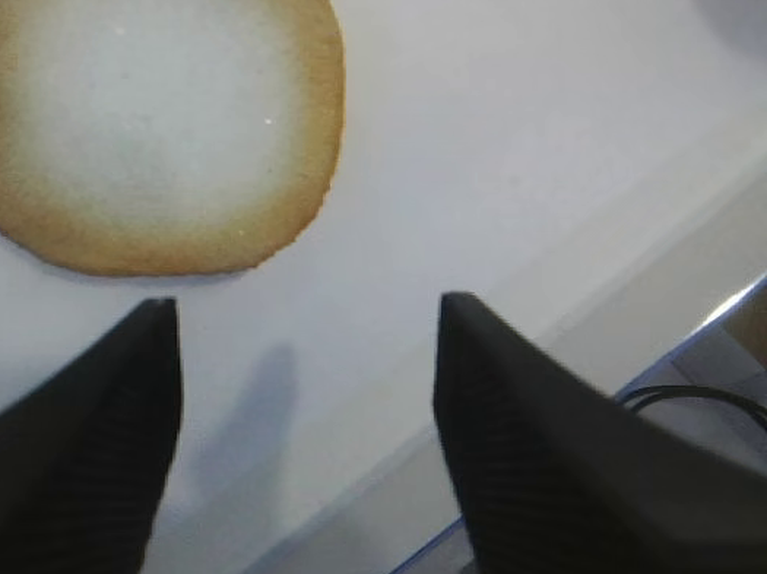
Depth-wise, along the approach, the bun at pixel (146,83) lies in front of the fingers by three inches.
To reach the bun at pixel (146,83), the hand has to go left.
